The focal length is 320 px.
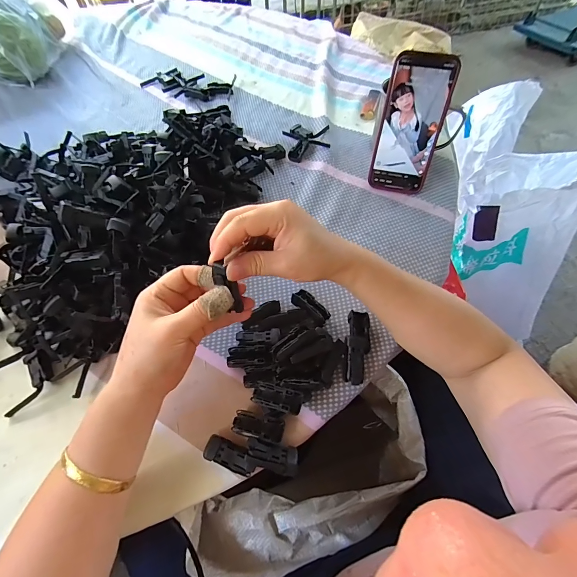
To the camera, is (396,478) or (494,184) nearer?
(396,478)

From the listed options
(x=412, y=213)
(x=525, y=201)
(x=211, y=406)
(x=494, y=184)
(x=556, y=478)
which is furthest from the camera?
(x=494, y=184)

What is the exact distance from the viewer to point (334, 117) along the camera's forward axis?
1.832 feet

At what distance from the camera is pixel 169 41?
735 mm

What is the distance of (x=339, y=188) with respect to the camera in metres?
0.46

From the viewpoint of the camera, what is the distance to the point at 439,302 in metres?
0.31

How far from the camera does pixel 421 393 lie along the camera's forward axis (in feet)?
1.60

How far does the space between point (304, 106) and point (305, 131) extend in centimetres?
10.3

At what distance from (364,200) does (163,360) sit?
1.130 ft

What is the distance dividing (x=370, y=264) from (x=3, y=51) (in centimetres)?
75.6

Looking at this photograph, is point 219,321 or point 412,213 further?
point 412,213

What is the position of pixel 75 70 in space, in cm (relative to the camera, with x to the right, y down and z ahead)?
(-43.9, -45.0, 65.7)

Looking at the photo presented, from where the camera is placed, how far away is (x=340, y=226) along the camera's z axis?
424 millimetres

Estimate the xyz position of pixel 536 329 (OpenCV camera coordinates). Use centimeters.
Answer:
(95.3, 15.9, 122.5)

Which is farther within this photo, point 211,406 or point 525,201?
point 525,201

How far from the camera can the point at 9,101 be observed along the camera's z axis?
1.992 ft

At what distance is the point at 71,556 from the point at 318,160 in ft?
1.67

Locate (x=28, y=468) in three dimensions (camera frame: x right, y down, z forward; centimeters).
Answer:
(-24.0, 16.6, 29.4)

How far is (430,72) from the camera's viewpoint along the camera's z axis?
0.38 meters

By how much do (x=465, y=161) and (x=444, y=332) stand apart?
0.96 m

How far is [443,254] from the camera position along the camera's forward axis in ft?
1.34

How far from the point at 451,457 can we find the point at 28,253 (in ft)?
1.90

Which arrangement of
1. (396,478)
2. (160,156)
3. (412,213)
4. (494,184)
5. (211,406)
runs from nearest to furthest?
(211,406), (160,156), (412,213), (396,478), (494,184)
